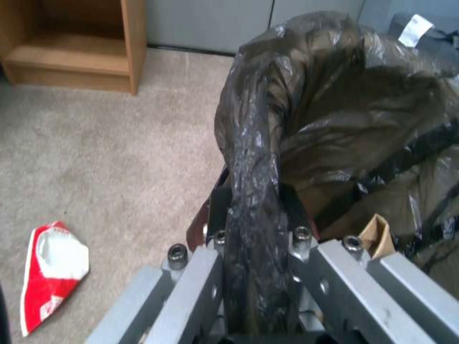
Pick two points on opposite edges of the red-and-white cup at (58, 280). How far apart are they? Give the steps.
Physical size ~ 11.0 cm
Endpoints: (24, 276), (78, 283)
Size in pixels = sqrt((78 - 24)**2 + (283 - 276)**2) = 54 px
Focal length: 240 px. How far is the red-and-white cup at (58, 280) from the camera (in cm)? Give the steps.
Distance = focal length * physical size / size in pixels = 240 * 11.0 / 54 = 48.9 cm
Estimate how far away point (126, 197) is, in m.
0.640
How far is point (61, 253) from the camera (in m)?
0.492
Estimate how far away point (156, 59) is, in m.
1.070
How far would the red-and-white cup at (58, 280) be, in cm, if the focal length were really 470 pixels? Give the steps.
Distance = focal length * physical size / size in pixels = 470 * 11.0 / 54 = 95.7 cm
